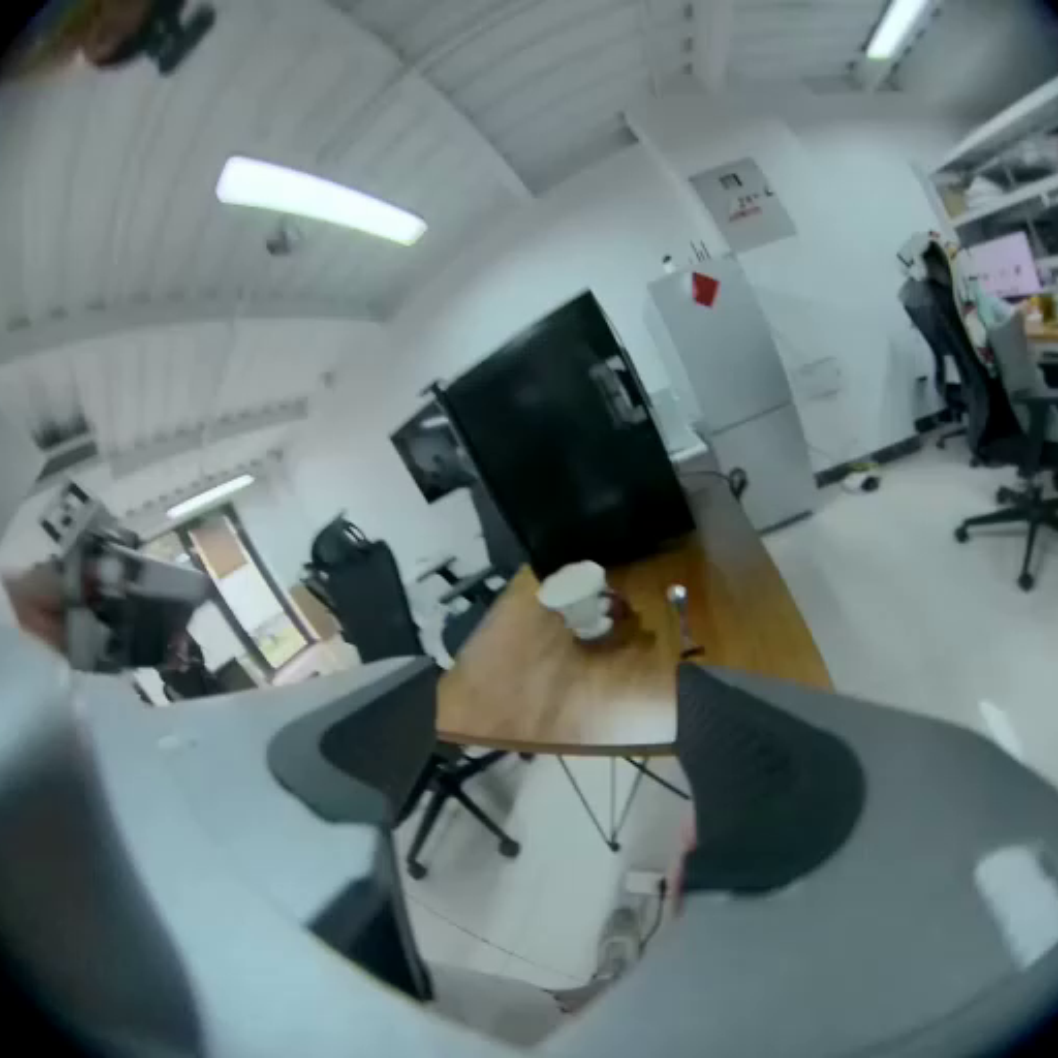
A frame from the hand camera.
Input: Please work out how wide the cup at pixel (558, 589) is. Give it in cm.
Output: 8.7 centimeters wide.
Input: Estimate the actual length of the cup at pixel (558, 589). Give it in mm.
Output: That's around 131 millimeters.
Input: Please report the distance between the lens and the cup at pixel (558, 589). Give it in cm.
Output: That's 50.5 centimeters.
